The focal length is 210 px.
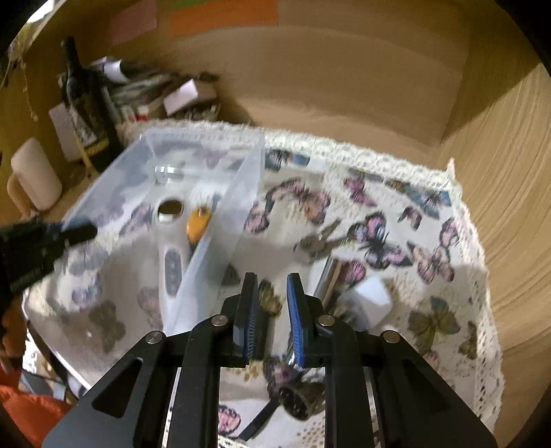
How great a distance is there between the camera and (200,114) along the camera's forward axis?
308 mm

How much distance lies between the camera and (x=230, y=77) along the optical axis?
0.309m

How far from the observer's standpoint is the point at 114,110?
0.260m

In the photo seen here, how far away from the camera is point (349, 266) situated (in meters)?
0.198

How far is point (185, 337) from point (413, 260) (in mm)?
232

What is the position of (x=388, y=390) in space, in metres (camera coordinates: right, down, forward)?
(0.036, 0.050, 0.044)

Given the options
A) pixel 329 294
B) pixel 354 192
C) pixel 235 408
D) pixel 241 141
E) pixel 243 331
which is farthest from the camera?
pixel 354 192

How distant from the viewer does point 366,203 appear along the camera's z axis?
0.249 m

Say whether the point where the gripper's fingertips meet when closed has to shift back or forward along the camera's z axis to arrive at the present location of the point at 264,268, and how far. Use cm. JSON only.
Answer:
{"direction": "forward", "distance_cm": 6.7}

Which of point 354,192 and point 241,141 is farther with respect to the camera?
point 354,192

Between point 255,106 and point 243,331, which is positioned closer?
point 243,331

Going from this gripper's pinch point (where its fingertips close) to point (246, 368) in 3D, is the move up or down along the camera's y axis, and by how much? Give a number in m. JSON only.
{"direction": "down", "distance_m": 0.074}

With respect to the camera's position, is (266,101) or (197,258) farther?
(266,101)

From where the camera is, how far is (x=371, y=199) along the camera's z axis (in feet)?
0.832

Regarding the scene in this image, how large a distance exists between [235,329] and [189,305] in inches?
2.63

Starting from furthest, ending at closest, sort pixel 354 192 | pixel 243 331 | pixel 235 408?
pixel 354 192, pixel 235 408, pixel 243 331

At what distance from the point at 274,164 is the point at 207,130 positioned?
0.365ft

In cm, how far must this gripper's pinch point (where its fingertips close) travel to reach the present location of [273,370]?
7.5

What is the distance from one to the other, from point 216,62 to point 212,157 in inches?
8.63

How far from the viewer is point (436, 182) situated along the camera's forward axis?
25.5 cm

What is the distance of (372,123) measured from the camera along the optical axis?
31.0 centimetres

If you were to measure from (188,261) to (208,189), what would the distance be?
115 millimetres

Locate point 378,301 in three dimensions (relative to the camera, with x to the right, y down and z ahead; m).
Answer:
(0.085, 0.057, 0.145)

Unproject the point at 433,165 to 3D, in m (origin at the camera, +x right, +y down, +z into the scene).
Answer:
(0.309, -0.119, 0.302)

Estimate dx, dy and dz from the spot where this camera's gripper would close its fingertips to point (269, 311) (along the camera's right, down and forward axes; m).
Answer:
(-0.002, 0.034, 0.043)

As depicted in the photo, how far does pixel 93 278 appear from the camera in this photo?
17.7 cm

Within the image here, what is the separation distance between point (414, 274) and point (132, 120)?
487 mm
